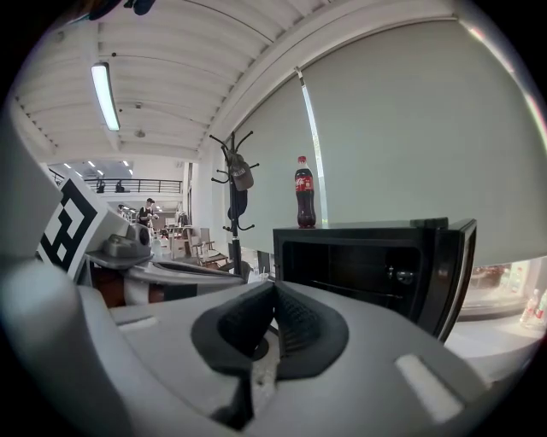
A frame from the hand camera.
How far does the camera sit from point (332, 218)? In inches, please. about 32.2 in
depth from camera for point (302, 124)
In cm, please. about 94.7 cm
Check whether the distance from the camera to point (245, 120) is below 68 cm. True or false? false
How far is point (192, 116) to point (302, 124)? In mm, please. about 2071 mm
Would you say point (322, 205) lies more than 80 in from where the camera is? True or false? false
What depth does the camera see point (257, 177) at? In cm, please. about 142.1 cm
